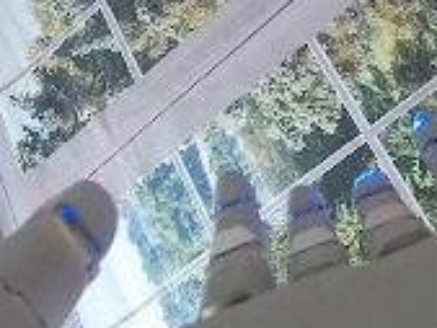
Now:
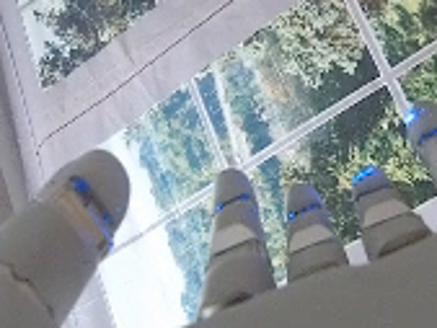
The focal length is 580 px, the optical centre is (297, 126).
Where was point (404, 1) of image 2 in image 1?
[377, 61]
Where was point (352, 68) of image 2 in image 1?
[333, 128]
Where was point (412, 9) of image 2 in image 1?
[385, 67]
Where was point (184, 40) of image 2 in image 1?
[165, 113]
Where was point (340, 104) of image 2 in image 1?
[324, 164]
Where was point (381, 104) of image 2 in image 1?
[363, 161]
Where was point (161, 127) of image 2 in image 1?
[148, 202]
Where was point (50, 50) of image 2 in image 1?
[28, 133]
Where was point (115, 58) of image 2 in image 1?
[95, 136]
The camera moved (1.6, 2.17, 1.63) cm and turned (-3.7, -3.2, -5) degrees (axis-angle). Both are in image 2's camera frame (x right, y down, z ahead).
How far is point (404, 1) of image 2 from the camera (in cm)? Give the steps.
In image 1: (377, 61)
Lens distortion: small, but non-square pixels can throw off triangulation
Estimated depth ≈ 55.3 cm
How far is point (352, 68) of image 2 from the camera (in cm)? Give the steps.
In image 1: (333, 128)
Lens distortion: small, but non-square pixels can throw off triangulation
Estimated depth ≈ 56.7 cm
